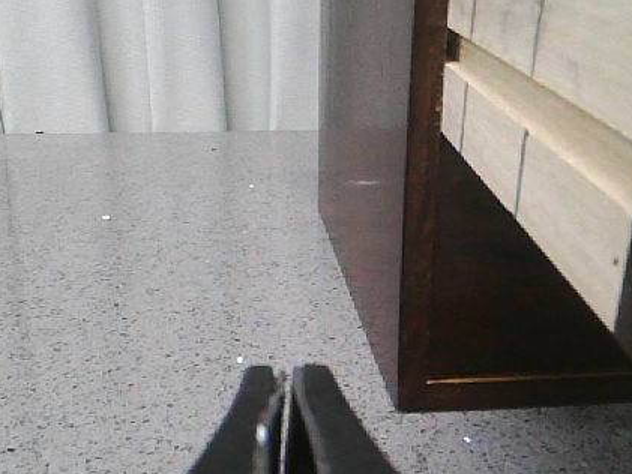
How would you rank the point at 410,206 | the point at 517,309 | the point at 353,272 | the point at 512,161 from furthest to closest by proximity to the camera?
1. the point at 353,272
2. the point at 517,309
3. the point at 410,206
4. the point at 512,161

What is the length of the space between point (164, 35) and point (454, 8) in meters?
0.53

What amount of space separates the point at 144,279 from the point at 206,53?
0.38 meters

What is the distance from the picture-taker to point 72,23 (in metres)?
0.71

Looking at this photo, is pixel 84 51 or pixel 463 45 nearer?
pixel 463 45

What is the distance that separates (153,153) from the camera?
2.206 feet

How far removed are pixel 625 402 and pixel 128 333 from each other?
223mm

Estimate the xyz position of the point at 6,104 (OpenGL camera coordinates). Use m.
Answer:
(-0.309, 0.133, -0.728)

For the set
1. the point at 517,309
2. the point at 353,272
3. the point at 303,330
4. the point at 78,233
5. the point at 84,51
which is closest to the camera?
the point at 517,309

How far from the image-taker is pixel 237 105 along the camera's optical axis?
763 millimetres

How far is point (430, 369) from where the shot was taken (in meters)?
0.30

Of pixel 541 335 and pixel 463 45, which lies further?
pixel 541 335

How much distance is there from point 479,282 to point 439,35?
0.10 m

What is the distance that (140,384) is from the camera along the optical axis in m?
0.32

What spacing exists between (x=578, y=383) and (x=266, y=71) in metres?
0.52

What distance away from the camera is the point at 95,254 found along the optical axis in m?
0.45

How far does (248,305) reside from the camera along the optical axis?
0.39m

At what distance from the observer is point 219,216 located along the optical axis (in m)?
0.52

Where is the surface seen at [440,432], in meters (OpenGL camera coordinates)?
(0.048, -0.075, -0.291)

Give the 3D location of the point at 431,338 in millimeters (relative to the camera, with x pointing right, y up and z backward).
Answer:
(45, -39, -291)

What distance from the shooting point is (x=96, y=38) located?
725mm

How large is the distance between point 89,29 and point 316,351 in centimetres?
50.4

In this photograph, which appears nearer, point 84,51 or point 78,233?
point 78,233
